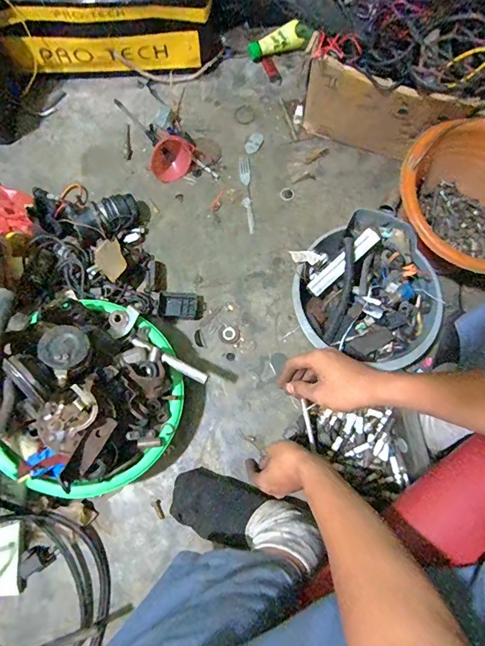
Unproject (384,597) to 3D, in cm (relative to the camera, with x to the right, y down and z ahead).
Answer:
(11.8, 22.8, 32.5)

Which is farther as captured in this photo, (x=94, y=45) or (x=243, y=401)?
(x=94, y=45)

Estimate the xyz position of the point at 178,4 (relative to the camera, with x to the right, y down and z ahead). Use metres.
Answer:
(-0.118, -0.582, 0.716)

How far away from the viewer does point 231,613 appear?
14.81 inches

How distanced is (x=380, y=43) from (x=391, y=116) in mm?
113

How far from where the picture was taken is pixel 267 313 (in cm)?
71.1

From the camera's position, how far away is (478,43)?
0.559 meters

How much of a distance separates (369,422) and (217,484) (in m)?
0.269

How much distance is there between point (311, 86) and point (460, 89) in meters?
0.232

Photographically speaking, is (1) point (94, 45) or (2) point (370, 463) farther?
(1) point (94, 45)

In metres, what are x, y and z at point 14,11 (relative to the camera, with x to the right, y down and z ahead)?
(-0.399, -0.545, 0.686)

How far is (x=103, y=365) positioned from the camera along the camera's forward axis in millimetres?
525

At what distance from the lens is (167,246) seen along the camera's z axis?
0.742 m

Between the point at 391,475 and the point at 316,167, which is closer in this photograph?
the point at 391,475

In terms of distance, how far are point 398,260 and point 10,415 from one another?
590mm

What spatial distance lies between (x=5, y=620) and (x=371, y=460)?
619 mm

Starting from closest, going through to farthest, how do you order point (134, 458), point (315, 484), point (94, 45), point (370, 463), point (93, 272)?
1. point (315, 484)
2. point (134, 458)
3. point (370, 463)
4. point (93, 272)
5. point (94, 45)

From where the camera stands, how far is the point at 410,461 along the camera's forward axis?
63.4cm

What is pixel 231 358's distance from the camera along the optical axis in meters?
0.696

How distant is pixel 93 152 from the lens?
762mm

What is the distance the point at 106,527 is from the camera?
2.065 ft

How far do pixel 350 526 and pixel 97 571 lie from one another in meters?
0.438

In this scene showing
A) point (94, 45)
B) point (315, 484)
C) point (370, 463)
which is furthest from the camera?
point (94, 45)
